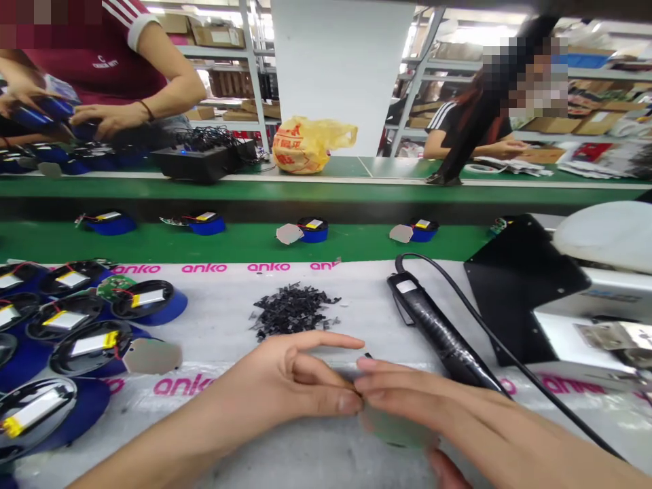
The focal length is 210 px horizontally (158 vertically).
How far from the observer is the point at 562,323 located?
8.02 inches

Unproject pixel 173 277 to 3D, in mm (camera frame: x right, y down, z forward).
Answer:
(-221, 63, 303)

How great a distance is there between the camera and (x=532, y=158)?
1.744 metres

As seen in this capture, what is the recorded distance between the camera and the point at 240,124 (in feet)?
5.089

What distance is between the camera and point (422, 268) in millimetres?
320

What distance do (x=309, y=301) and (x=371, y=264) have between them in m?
0.129

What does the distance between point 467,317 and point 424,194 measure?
0.550 metres

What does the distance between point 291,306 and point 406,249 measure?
0.261 m

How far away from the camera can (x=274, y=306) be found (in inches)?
10.53

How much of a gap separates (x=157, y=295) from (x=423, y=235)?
42.7cm

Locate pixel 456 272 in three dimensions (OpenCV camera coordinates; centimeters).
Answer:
(20.0, 5.8, 33.0)

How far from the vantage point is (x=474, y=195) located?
704 mm

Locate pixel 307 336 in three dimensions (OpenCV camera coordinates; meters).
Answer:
(-0.017, 0.105, 0.184)

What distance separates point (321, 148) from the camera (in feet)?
2.056

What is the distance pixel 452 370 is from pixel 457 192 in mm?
687

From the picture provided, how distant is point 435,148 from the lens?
0.922 m

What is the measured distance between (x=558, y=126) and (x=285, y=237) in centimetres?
261.9

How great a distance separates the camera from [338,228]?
1.449ft
